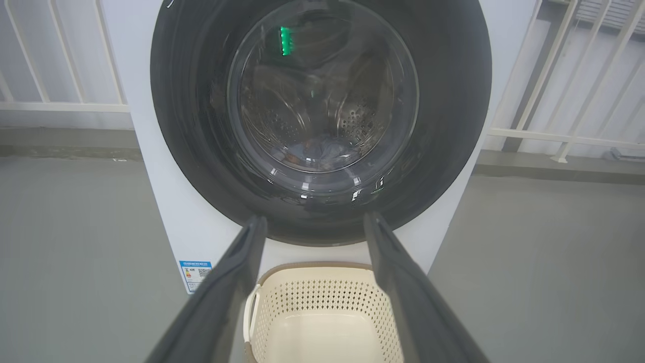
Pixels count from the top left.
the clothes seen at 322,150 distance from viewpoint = 44.5 cm
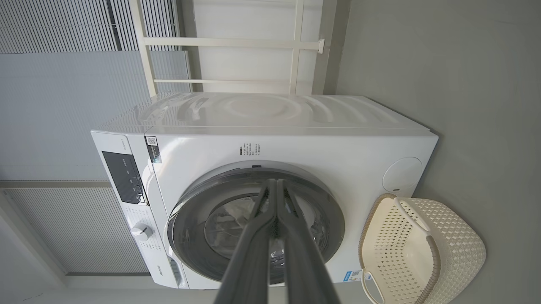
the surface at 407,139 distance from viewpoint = 46.1 cm
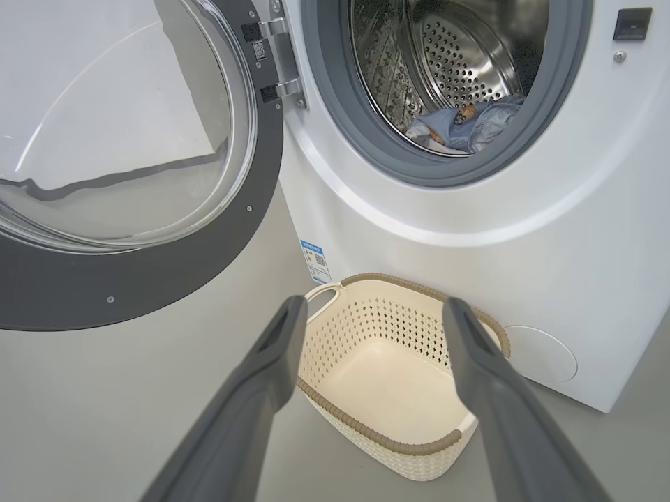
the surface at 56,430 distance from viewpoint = 57.1 cm
